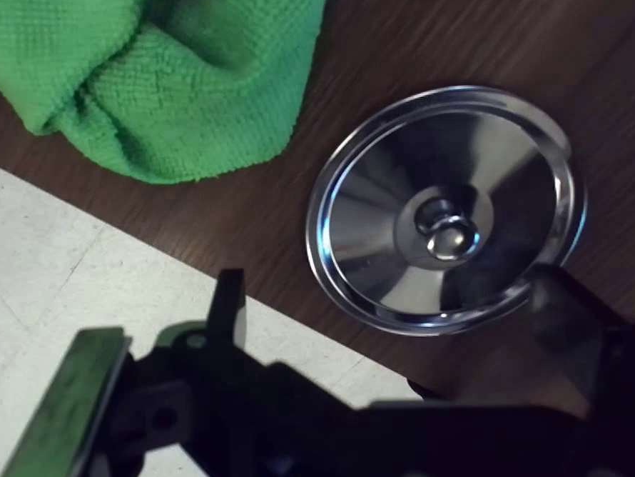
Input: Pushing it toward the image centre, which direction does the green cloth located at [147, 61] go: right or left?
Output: right
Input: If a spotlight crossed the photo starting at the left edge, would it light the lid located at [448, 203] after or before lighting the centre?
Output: after
